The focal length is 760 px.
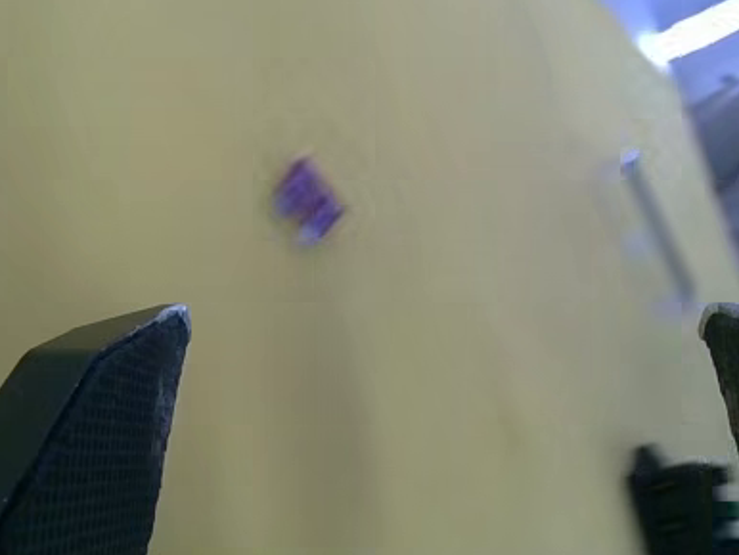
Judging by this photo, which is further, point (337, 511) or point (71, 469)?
point (337, 511)

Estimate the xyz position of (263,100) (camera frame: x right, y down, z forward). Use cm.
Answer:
(-2.8, -4.6, 19.5)

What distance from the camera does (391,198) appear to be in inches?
8.97

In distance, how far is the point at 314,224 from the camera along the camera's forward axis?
19.4 centimetres

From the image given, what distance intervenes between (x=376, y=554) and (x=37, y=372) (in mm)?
112

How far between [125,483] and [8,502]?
22 millimetres

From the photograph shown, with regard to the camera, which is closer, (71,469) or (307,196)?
(71,469)

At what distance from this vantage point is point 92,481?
0.231 ft

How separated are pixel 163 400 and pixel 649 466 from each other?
0.820 feet

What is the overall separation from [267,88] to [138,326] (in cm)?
12.7

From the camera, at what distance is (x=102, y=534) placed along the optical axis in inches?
2.87

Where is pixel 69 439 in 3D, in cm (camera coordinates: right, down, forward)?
(-2.6, 1.4, 6.6)

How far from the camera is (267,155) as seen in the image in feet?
0.619

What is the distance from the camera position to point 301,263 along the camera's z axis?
0.184 meters

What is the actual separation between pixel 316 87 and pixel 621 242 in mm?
253

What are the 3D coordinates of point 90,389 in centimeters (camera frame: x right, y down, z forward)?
(-2.6, 1.0, 7.0)

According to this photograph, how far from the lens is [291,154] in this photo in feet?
0.645

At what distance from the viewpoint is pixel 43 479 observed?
6.2 cm

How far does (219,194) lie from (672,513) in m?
0.216

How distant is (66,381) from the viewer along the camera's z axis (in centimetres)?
7.0
